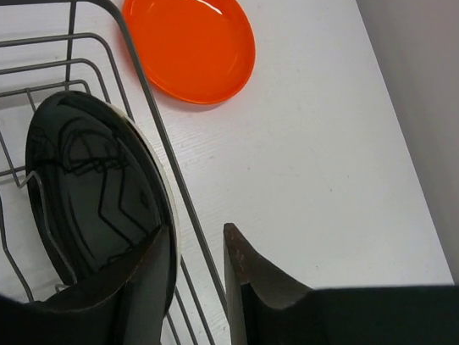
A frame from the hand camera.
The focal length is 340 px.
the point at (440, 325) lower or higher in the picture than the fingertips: lower
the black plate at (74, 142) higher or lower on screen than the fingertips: higher
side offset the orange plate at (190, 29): left: 1.2 centimeters
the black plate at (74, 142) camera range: 18.6 centimeters
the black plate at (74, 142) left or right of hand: left
